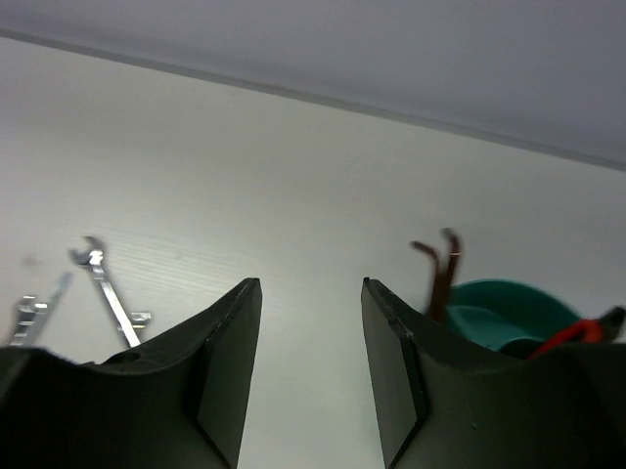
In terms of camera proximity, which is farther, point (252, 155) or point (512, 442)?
point (252, 155)

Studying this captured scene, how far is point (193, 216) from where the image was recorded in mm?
384

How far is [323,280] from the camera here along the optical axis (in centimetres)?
35.9

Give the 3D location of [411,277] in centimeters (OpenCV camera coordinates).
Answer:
(9.5, 4.1, 36.1)

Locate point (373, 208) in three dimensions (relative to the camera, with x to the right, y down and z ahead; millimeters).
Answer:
(64, -24, 389)

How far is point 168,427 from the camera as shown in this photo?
0.061 meters

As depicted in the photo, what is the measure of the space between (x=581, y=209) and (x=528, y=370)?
0.434m

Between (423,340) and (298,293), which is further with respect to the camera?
(298,293)

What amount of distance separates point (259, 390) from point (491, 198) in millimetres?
292

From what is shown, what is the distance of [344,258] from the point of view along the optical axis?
36.8cm

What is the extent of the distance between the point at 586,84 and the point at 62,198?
53.0 cm

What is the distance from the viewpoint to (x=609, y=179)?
0.404 m

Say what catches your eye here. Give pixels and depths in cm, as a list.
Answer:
- teal cup [513,305]: 29.2 cm

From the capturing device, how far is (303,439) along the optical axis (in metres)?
0.307

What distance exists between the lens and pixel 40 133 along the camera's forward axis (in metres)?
0.424

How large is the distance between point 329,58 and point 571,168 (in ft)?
0.938

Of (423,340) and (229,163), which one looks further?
(229,163)

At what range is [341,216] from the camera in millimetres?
385
